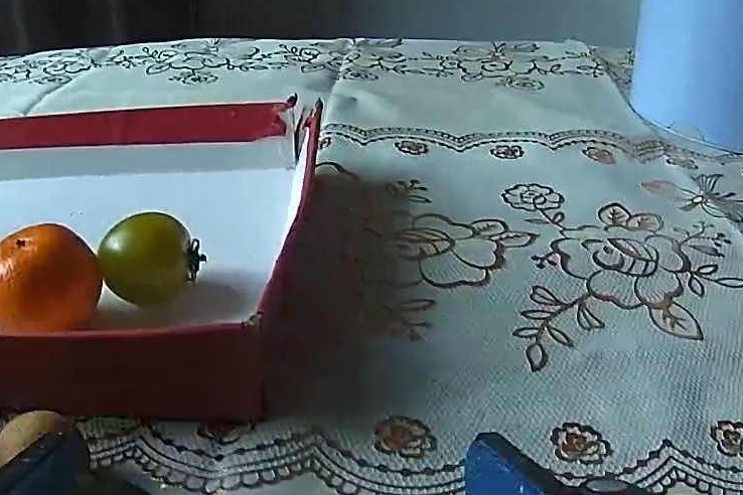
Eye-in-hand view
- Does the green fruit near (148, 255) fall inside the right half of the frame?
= no
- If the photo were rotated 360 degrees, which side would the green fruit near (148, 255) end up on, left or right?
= left
